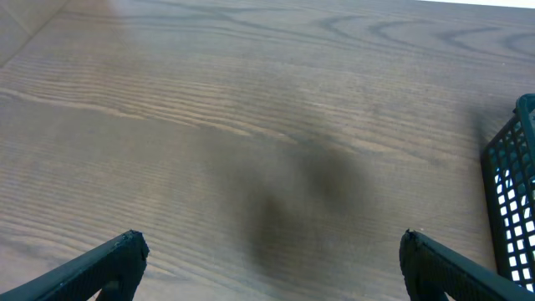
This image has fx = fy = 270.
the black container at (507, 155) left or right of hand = Right
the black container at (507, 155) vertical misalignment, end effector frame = 5 centimeters down
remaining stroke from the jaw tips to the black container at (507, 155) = 17 centimeters
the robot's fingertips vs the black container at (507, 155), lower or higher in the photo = Lower
